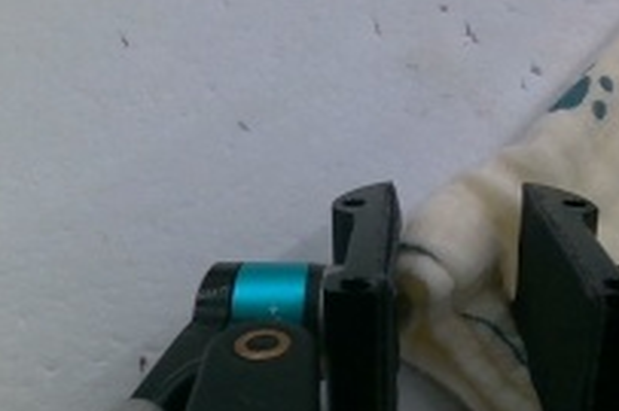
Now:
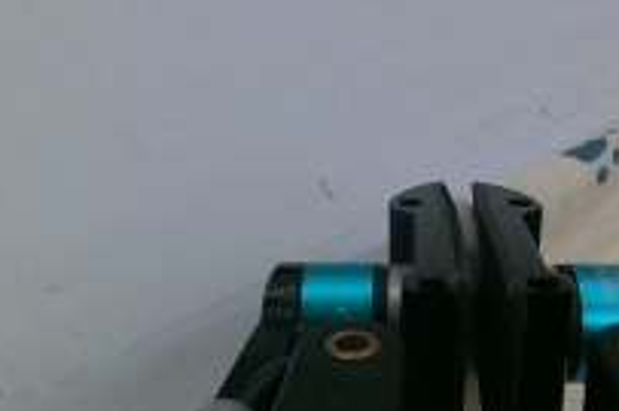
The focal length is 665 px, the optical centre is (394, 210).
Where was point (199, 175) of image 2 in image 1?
out of view
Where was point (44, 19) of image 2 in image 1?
out of view
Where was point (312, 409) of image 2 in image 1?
on the gripper
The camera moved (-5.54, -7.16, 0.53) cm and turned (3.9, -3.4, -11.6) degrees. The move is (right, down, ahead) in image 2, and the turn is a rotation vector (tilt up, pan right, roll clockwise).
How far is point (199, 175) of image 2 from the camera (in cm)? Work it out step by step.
In image 1: out of view, so can't triangulate
Depth by eye ~ 14.8 cm
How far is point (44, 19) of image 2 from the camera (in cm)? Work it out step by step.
In image 1: out of view, so can't triangulate
Depth by eye ~ 16.3 cm
